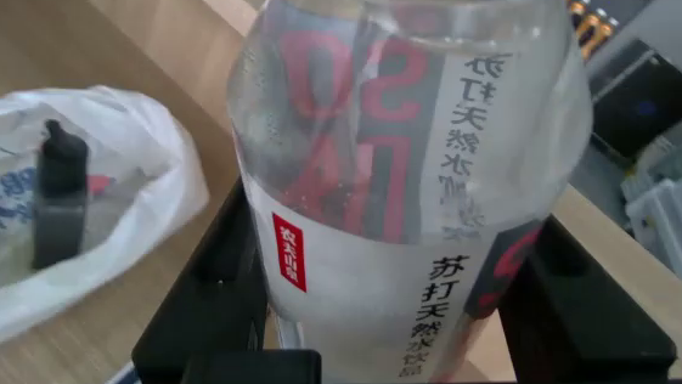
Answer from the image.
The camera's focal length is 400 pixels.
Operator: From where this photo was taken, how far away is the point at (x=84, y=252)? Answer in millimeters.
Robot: The depth is 382 mm.
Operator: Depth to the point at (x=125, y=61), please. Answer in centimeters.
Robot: It's roughly 59.0 cm from the lens.
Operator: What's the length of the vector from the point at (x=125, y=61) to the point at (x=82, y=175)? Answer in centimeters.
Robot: The distance is about 35.2 cm.
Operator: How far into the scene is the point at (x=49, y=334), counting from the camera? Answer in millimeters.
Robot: I'd say 340 mm.
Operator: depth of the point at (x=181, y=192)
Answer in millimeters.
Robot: The camera is 386 mm from the point at (x=181, y=192).
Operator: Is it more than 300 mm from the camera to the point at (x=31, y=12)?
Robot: Yes
